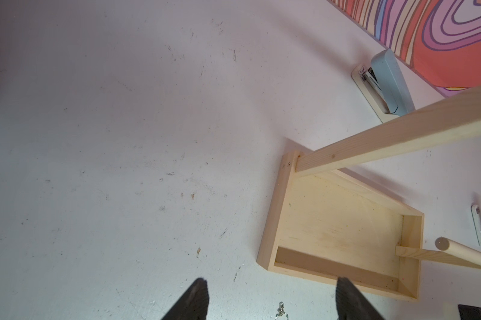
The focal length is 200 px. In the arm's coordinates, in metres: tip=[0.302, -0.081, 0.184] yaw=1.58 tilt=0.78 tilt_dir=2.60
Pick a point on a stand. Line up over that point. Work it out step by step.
Stand: pixel (333, 224)
Spot straight below the gripper: (206, 244)
Error right in the image ~ 0.203 m
Error up in the image ~ 0.017 m
Image right, in the arm's axes = (cos(yaw), sin(yaw)) = (cos(1.58), sin(1.58)) = (-0.009, 1.000)
Image up, in the arm's axes = (-sin(yaw), cos(yaw)) = (-1.000, -0.009)
Move = error right * image right + error up * image up = 0.203 * (-0.009, 1.000) + 0.017 * (-1.000, -0.009) = (-0.019, 0.203) m
Target = tip + move = (0.302, -0.081) + (-0.019, 0.203) = (0.283, 0.122) m
Length of the move = sqrt((-0.019)**2 + 0.203**2) = 0.204 m
Already lined up (within 0.02 m)? 0.204 >= 0.02, so no
